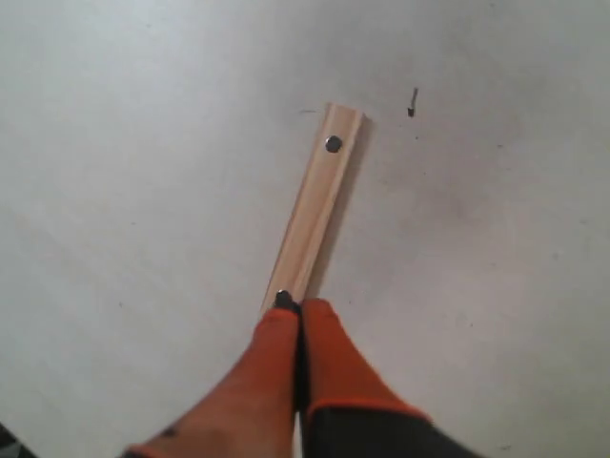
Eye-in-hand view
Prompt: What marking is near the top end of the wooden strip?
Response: There is a dark round spot, like a screw head or hole, near its top end.

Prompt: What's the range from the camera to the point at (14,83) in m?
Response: About 0.250 m.

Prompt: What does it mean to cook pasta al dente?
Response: Cooked but still firm to bite

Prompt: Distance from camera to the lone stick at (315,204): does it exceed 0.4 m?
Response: Nope.

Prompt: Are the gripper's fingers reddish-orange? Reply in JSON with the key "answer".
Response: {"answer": "yes"}

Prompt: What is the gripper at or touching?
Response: Its tips are at a small dark piece at the lower visible end of the wooden strip.

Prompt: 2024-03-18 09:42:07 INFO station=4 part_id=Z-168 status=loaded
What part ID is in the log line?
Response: Z-168

